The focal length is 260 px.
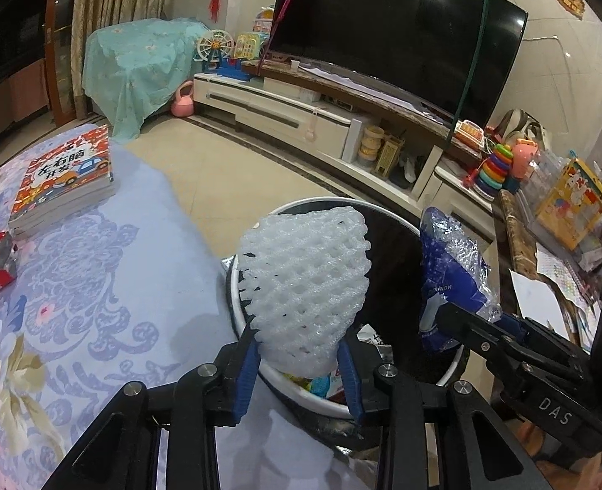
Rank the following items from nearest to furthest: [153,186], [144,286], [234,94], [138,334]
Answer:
[138,334], [144,286], [153,186], [234,94]

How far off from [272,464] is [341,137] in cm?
115.7

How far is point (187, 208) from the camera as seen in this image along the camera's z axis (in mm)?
967

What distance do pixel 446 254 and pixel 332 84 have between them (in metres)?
1.113

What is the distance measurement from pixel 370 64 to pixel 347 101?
247mm

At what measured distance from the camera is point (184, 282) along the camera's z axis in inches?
7.21

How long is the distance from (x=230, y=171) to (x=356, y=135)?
23.75 inches

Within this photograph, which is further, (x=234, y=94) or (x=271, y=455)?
(x=234, y=94)

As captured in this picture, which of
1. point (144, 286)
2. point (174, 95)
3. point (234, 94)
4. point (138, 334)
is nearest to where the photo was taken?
point (138, 334)

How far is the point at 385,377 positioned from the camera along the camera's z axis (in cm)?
6.9

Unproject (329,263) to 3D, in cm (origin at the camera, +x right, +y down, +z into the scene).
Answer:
(1.1, 0.7, 9.9)

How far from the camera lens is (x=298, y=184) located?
116.7cm

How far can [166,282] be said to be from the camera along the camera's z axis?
180 millimetres

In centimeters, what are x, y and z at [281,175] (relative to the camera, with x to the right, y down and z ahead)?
(-9.2, -33.1, 119.5)

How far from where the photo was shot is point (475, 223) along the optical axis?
2.828 ft

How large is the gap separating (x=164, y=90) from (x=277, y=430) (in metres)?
1.821

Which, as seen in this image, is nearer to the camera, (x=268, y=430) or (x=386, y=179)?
(x=268, y=430)

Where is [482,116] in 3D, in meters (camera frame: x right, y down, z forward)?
(0.758, -0.549, 0.769)

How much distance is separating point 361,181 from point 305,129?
365 millimetres

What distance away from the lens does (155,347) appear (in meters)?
0.144

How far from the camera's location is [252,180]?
1.139m

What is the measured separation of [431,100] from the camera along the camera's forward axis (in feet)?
2.887

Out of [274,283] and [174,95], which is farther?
[174,95]
